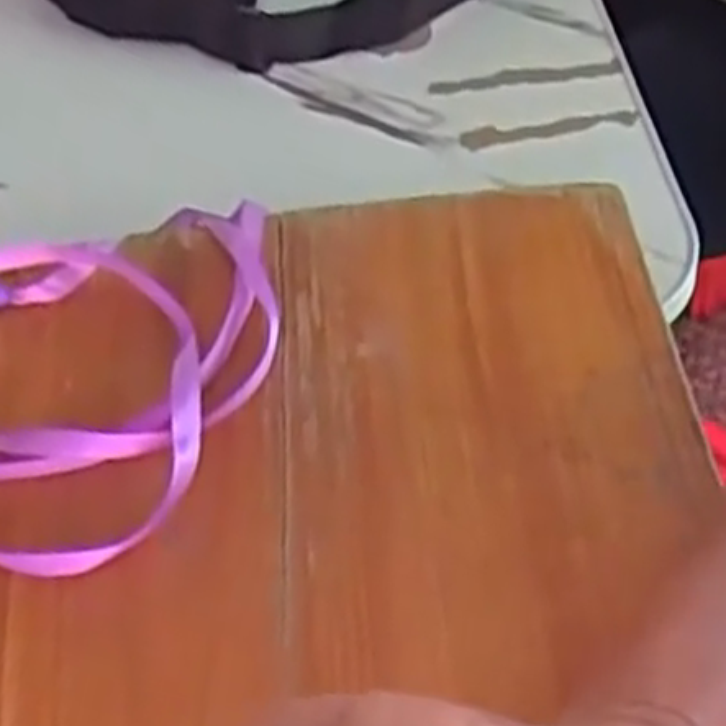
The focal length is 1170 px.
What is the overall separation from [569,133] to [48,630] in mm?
361

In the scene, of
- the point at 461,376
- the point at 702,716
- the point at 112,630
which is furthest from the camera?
the point at 461,376

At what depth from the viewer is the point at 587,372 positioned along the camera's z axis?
0.421 metres

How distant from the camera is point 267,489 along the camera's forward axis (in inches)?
15.79

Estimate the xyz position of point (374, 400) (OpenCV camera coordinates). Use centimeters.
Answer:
(0.5, 1.4, 42.3)

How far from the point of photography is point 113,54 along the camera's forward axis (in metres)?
0.690

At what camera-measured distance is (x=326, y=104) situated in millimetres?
643

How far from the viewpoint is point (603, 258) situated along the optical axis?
0.463 meters

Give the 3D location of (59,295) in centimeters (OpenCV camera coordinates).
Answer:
(-11.5, -2.5, 48.6)

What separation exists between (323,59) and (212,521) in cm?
35.0

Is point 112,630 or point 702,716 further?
point 112,630

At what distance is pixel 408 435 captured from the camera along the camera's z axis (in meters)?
0.412

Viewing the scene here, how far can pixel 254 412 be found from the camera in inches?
16.87

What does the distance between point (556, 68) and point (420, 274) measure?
22.8 centimetres

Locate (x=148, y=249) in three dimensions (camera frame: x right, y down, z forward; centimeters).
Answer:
(-8.6, -4.5, 50.9)

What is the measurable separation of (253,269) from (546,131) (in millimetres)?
208

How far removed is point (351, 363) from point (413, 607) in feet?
0.368

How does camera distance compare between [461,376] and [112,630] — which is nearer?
[112,630]

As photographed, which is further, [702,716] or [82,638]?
[82,638]

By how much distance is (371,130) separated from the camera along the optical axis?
2.045ft

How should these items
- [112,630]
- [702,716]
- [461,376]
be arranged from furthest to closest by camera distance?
[461,376] > [112,630] > [702,716]

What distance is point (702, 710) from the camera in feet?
0.698

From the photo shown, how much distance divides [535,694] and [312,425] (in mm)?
137
